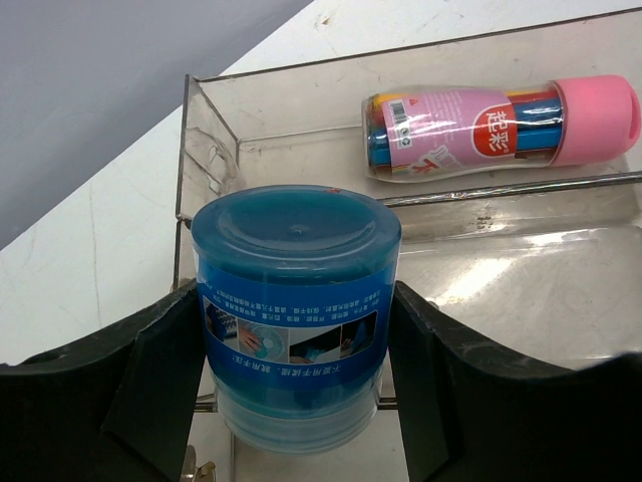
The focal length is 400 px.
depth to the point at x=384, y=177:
8 inches
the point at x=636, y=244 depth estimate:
8 inches
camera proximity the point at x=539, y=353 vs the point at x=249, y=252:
the point at x=249, y=252
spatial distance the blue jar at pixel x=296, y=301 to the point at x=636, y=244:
8 inches
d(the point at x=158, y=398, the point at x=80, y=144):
9 inches
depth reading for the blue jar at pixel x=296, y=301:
4 inches
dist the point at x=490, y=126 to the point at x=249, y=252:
6 inches
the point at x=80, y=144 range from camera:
10 inches
